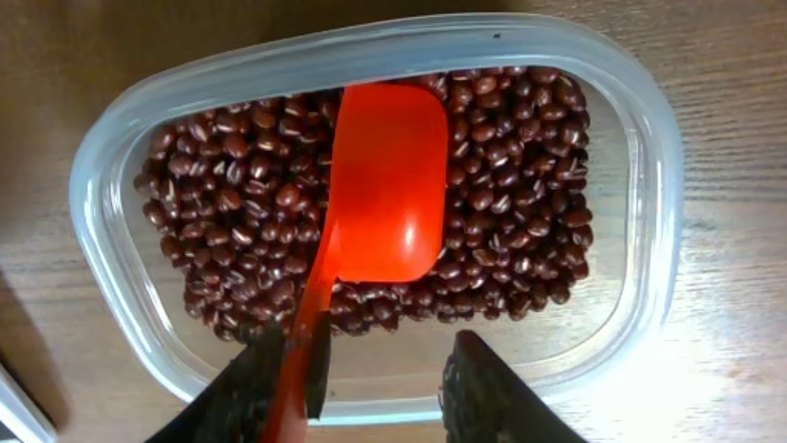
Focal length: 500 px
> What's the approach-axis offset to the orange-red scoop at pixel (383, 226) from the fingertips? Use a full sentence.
Only counting the approach direction, the orange-red scoop at pixel (383, 226) is forward of the fingertip plane by 45 millimeters.
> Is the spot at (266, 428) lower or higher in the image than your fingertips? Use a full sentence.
The spot at (266, 428) is lower in the image.
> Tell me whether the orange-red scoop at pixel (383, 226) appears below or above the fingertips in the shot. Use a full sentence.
The orange-red scoop at pixel (383, 226) appears above the fingertips in the shot.
